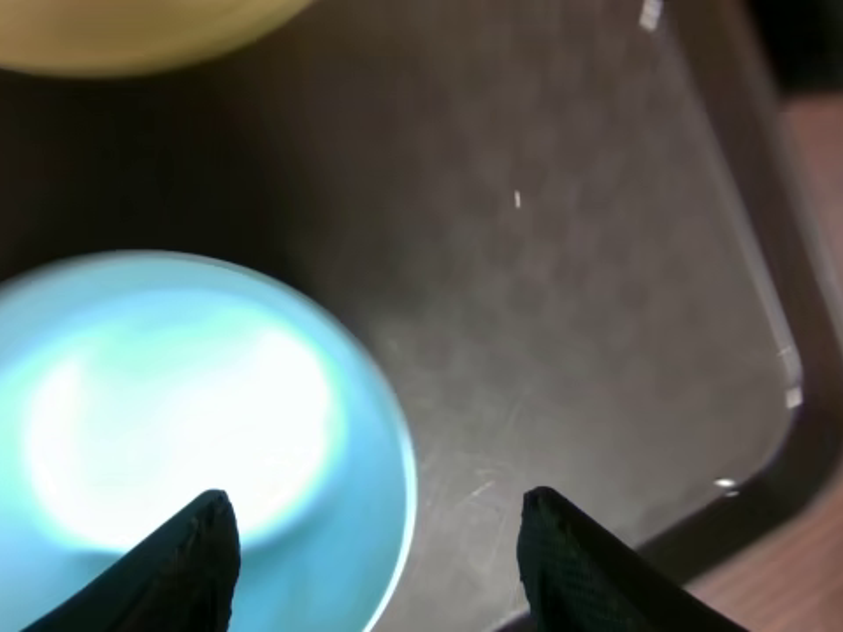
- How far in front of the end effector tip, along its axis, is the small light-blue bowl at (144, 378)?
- Roughly 6.8 centimetres.
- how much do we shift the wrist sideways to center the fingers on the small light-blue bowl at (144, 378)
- 6.4 centimetres left.
